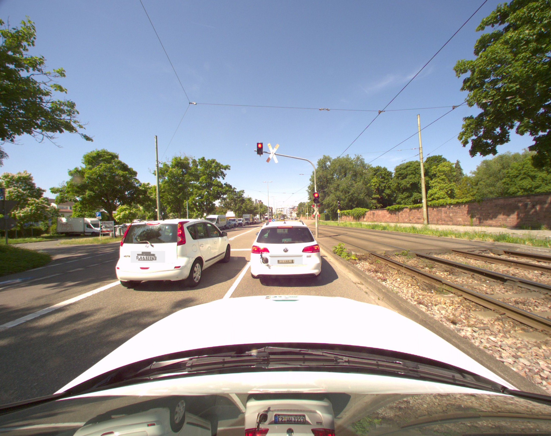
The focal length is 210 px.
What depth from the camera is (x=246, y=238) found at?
655 inches

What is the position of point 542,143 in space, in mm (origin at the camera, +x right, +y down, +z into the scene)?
(13217, -3642, 10368)

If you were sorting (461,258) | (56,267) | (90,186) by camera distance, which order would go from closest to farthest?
(461,258)
(56,267)
(90,186)

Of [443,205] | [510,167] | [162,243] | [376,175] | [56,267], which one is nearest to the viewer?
[162,243]

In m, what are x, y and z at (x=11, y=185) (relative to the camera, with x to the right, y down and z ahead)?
(-36.77, -4.18, 28.26)

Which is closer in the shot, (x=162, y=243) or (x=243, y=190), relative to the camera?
(x=162, y=243)

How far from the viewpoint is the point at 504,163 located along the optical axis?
59560 mm

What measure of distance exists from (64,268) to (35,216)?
1262 inches

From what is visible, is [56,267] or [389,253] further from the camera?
[56,267]

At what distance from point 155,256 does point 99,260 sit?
7566mm

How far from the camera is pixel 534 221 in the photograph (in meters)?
11.7

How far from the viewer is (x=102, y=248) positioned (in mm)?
14293

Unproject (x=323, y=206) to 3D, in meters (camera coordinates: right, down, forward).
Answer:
(12.70, -2.92, 59.42)

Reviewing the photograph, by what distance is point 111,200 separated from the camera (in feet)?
88.2

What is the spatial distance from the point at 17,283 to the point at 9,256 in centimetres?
413

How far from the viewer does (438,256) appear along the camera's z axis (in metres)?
7.36

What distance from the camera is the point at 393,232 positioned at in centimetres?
1526

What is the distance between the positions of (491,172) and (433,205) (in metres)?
62.7

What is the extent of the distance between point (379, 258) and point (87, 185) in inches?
1121

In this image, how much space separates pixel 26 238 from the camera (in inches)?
1176

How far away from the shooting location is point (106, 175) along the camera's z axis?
2305cm

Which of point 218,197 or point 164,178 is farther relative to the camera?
point 218,197

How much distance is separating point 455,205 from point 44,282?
24.4 m
